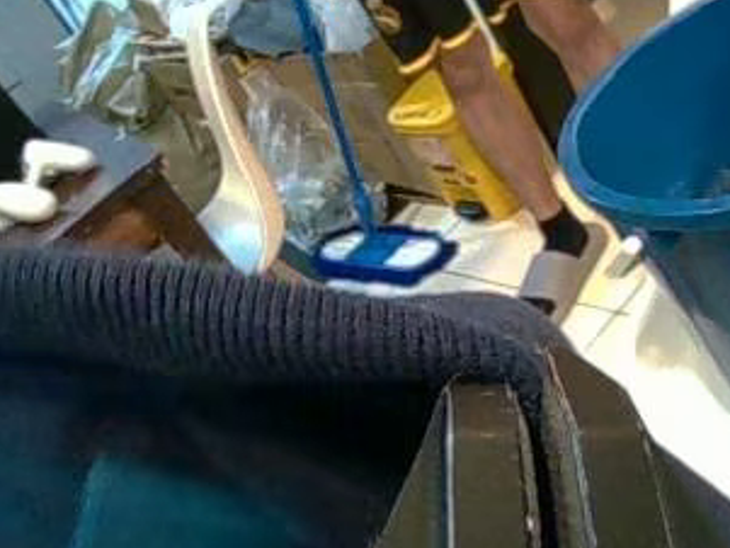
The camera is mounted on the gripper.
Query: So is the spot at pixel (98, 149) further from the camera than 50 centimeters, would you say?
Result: yes
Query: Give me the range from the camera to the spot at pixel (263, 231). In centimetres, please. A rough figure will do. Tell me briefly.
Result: Somewhere near 140 centimeters.
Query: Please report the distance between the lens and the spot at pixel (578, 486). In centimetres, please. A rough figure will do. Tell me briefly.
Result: Maybe 8 centimeters.
